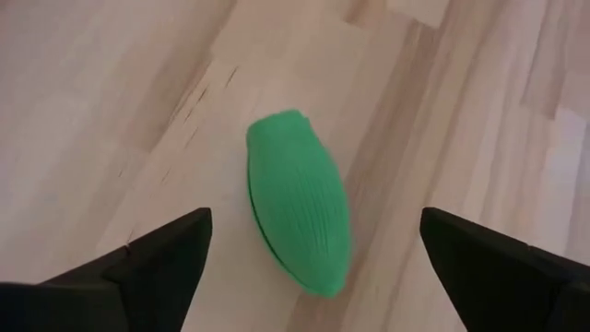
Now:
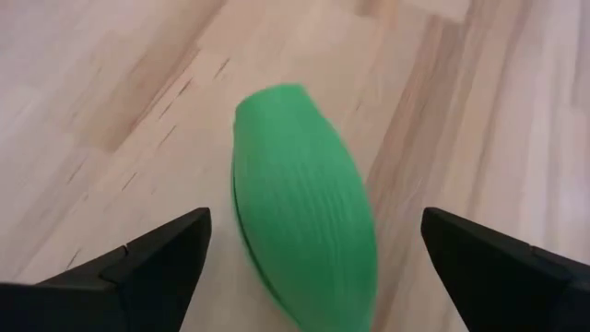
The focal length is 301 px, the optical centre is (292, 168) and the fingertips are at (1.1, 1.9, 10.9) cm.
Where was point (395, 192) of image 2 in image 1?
[370, 179]
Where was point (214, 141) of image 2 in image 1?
[230, 141]
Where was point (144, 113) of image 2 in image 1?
[171, 118]
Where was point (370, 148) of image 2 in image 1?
[352, 145]
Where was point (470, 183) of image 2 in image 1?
[430, 172]
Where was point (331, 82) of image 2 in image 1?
[323, 87]
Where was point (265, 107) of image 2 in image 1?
[270, 131]
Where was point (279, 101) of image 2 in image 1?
[282, 127]
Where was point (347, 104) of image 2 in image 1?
[335, 107]
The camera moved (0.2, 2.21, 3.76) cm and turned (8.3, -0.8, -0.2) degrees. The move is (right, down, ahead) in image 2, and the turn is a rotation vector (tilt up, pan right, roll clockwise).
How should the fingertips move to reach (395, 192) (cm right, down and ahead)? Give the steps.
Match in image 1: (370, 179)
Lens distortion: small
With the camera's turn undone = (370, 179) rotated by (-8.3, 0.8, 0.2) degrees = (376, 224)
Disparity in y = 224 - 192 = 32 px
Pixels from centre = 224 - 168 = 56 px
Depth = (focal length × move down - pixels from centre × move ahead) / disparity = (301 × 2.21 - 56 × 3.76) / 32 = (665.21 - 210.56) / 32 = 454.65 / 32 = 14.2 cm
Right of the camera = (x - centre x) × depth / focal length = (395 - 292) × 14.2 / 301 = 4.9 cm
Down from the camera = (y - centre y) × depth / focal length = (192 - 168) × 14.2 / 301 = 1.1 cm
From the fingertips = (right, down, depth) - fingertips = (4.9, 1.1, 14.2) - (1.1, 1.9, 10.9) = (3.8, -0.8, 3.3) cm
Between the fingers? no
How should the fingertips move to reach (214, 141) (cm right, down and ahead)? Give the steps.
Match in image 1: (230, 141)
Lens distortion: small
With the camera's turn undone = (230, 141) rotated by (-8.3, 0.8, 0.2) degrees = (235, 184)
Disparity in y = 184 - 141 = 43 px
Pixels from centre = 184 - 168 = 16 px
Depth = (focal length × move down - pixels from centre × move ahead) / disparity = (301 × 2.21 - 16 × 3.76) / 43 = (665.21 - 60.16) / 43 = 605.05 / 43 = 14.1 cm
Right of the camera = (x - centre x) × depth / focal length = (214 - 292) × 14.1 / 301 = -3.7 cm
Down from the camera = (y - centre y) × depth / focal length = (141 - 168) × 14.1 / 301 = -1.3 cm
From the fingertips = (right, down, depth) - fingertips = (-3.7, -1.3, 14.1) - (1.1, 1.9, 10.9) = (-4.8, -3.2, 3.2) cm
Between the fingers? no
